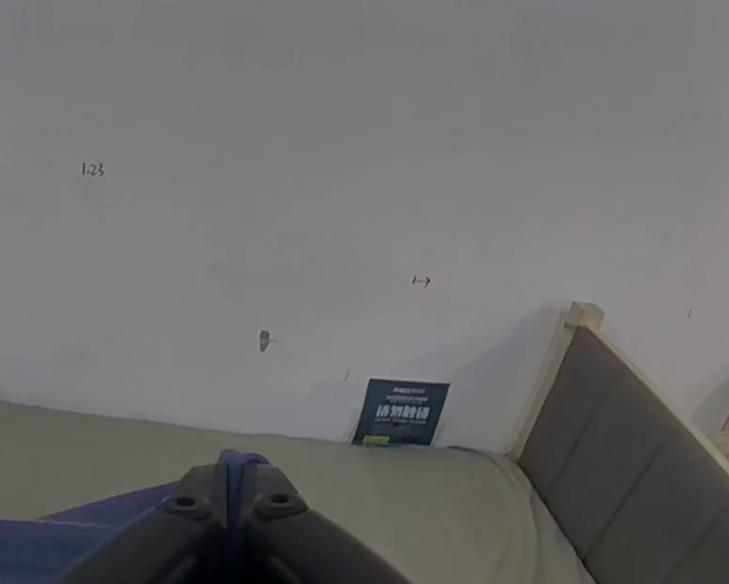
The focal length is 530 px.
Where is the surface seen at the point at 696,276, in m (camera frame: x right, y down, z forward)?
(0.811, -0.022, 1.151)

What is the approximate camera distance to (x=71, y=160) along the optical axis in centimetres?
77.9

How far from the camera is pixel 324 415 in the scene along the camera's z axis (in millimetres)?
1076

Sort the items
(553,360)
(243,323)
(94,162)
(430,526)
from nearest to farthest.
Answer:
(94,162), (430,526), (243,323), (553,360)

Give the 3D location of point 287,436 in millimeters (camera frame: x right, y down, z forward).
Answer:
(-151, 300, 1069)

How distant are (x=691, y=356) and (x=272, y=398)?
42.26 inches

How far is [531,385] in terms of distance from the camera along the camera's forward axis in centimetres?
115.3

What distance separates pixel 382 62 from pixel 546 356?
27.23 inches

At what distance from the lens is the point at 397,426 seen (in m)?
1.12

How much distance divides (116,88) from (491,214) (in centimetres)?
69.7

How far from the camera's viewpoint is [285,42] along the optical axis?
78.0cm

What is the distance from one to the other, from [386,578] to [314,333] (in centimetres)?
92.8

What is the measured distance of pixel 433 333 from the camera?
104.8 centimetres

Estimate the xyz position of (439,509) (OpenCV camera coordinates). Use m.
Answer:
(0.147, 0.386, 0.911)

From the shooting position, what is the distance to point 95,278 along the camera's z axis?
0.87 metres

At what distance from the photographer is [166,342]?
94.3cm

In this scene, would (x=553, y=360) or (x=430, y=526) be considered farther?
(x=553, y=360)

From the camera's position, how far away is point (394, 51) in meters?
0.82

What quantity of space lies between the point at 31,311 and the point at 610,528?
1.09 meters

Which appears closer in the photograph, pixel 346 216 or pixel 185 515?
pixel 185 515

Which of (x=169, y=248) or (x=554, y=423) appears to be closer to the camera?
(x=169, y=248)

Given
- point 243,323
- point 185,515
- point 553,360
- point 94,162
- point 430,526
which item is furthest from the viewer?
point 553,360

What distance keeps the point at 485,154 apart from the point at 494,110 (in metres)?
0.08
